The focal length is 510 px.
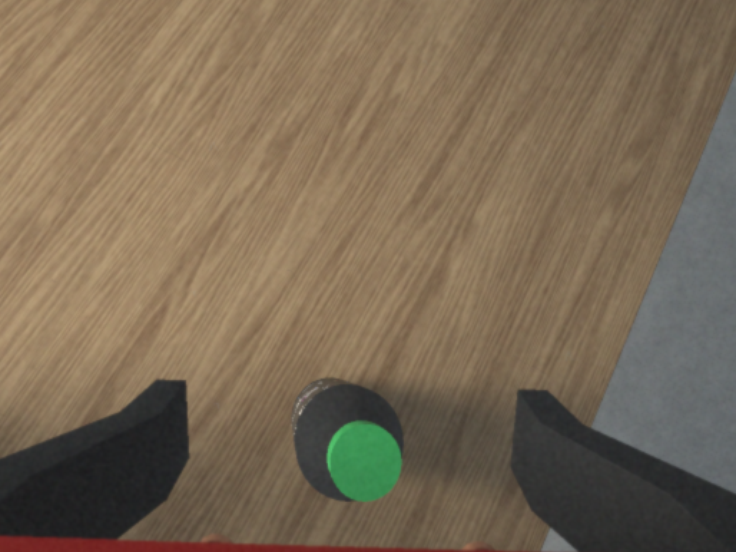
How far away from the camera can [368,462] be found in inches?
8.48

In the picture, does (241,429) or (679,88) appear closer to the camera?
(241,429)

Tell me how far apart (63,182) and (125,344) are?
0.131 metres

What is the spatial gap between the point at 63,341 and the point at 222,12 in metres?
0.290

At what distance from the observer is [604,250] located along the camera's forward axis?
438 mm

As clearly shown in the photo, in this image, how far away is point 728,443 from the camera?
117.8 cm

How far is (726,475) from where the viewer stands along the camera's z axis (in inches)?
45.88

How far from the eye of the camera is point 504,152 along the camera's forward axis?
0.437 meters

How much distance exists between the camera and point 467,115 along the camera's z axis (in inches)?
17.22

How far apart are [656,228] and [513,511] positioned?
264mm

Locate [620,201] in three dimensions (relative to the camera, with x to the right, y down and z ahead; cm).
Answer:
(21.9, -6.5, 44.8)

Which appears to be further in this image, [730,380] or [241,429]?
[730,380]

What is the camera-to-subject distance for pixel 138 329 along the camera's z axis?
367 millimetres

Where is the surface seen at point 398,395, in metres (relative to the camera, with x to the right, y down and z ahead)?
(0.023, 0.089, 0.391)

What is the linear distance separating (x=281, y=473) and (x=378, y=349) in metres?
0.112

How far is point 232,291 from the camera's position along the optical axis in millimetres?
382
